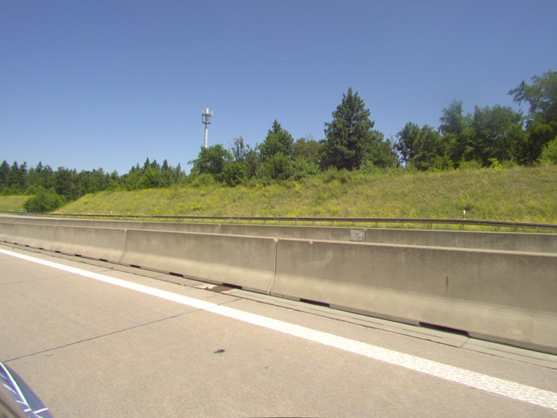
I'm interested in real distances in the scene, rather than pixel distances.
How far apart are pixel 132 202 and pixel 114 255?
61.6 metres

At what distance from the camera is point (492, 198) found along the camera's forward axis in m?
27.0

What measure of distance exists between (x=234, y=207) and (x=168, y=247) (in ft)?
125

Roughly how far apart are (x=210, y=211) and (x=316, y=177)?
1561cm

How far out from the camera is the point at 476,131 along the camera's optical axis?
2575 inches

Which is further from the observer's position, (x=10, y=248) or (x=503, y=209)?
(x=503, y=209)

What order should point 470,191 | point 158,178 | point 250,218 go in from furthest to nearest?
point 158,178 → point 250,218 → point 470,191

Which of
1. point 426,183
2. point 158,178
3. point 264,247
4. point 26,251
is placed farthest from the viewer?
point 158,178

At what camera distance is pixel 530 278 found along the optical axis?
384cm

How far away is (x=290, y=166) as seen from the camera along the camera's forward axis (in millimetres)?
48841

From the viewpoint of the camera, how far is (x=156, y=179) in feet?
240

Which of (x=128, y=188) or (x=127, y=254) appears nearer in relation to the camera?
(x=127, y=254)

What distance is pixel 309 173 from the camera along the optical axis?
156ft

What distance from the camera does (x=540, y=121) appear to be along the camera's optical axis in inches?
1967

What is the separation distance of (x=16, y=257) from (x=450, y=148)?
75.1 metres

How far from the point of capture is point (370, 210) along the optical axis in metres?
31.7

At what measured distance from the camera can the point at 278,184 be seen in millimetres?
49672

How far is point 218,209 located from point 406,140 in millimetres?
48958

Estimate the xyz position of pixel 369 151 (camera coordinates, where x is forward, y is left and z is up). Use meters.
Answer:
(75.81, -19.95, 12.32)

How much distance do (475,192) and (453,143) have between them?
50.0m

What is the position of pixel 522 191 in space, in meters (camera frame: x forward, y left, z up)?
(26.14, -18.72, 1.32)

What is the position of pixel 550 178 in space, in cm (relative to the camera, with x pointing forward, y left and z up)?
(2602, -2080, 228)
